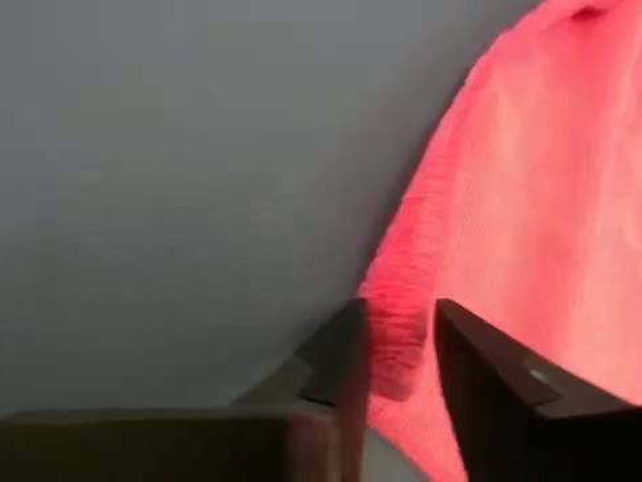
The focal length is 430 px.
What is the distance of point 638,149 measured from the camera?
0.208 meters

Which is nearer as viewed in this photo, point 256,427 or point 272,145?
point 256,427

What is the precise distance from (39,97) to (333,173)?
71 mm

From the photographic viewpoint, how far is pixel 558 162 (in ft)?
0.536

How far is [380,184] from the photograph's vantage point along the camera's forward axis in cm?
13.8

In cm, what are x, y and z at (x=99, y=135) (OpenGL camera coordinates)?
(-4.7, 2.2, -9.7)

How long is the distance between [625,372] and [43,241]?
22.9 cm

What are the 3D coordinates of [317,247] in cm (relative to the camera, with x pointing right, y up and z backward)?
(-0.1, -0.2, -12.3)

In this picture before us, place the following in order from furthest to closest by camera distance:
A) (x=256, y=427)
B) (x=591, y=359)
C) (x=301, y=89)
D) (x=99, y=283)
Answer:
(x=591, y=359)
(x=301, y=89)
(x=99, y=283)
(x=256, y=427)

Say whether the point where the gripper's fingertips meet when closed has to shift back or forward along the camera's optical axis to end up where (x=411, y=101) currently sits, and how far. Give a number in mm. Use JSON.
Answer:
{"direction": "forward", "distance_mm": 41}

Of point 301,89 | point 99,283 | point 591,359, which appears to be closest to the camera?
point 99,283

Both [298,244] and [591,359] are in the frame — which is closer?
[298,244]

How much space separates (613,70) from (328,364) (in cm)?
19.2

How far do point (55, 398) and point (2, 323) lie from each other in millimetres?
17

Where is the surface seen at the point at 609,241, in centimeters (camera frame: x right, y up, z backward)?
(13.3, 0.0, -18.7)

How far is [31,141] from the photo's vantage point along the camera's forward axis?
0.296ft

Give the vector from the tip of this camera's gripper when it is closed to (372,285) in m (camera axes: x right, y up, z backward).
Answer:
(-0.006, 0.008, -0.014)

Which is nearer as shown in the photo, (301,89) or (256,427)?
(256,427)

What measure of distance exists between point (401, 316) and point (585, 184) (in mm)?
111

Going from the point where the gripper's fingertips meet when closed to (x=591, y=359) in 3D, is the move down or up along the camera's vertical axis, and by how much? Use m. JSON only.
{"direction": "down", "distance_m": 0.030}

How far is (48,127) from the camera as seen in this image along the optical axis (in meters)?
0.092

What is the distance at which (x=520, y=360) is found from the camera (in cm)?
6.9

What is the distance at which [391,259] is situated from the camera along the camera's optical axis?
0.124 m

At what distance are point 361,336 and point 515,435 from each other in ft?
0.113

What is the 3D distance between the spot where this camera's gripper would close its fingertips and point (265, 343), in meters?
0.035

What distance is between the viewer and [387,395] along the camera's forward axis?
11.1 centimetres

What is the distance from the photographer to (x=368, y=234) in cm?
13.3
